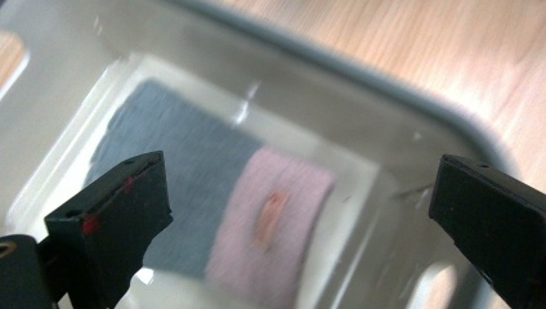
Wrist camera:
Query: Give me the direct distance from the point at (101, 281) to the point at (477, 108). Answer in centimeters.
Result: 23.7 centimeters
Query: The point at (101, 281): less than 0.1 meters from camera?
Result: yes
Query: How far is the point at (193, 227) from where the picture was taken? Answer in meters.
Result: 0.174 meters
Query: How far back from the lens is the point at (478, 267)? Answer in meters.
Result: 0.073 meters
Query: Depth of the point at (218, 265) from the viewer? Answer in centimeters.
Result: 16.4 centimeters
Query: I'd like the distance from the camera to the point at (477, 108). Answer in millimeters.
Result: 198 millimeters
